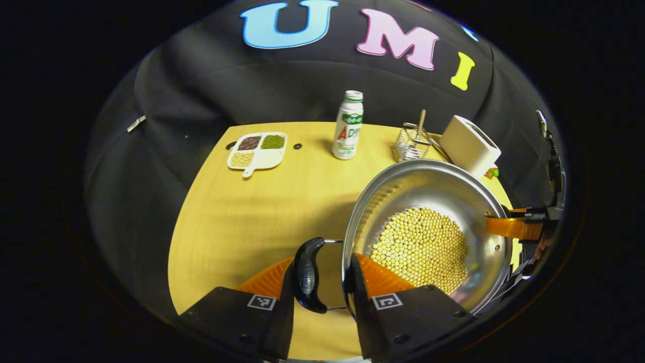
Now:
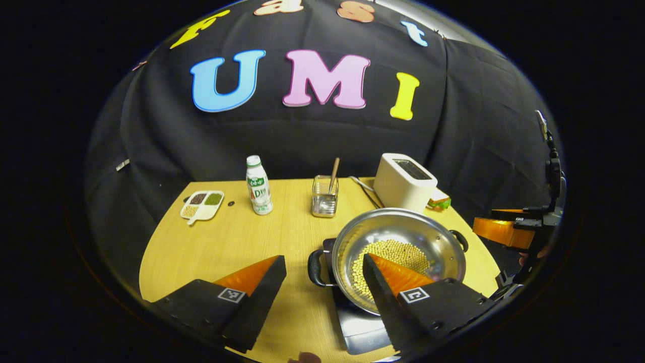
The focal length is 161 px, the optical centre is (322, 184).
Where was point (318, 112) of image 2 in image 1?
[391, 65]
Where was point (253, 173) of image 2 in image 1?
[354, 109]
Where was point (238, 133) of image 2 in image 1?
[301, 71]
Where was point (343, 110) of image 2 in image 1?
[414, 68]
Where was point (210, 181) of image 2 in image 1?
[260, 123]
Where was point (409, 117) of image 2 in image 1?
[464, 88]
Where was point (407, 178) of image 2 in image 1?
[483, 142]
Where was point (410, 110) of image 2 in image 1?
[466, 83]
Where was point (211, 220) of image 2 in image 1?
[276, 167]
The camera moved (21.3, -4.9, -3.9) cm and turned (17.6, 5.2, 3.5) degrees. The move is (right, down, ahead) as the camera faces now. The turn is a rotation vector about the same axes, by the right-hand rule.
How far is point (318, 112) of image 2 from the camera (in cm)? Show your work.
Same point in image 1: (391, 65)
Lens distortion: too large to triangulate
Depth ≈ 62.3 cm
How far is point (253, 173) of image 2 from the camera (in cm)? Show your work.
Same point in image 1: (354, 109)
Lens distortion: too large to triangulate
Depth ≈ 40.7 cm
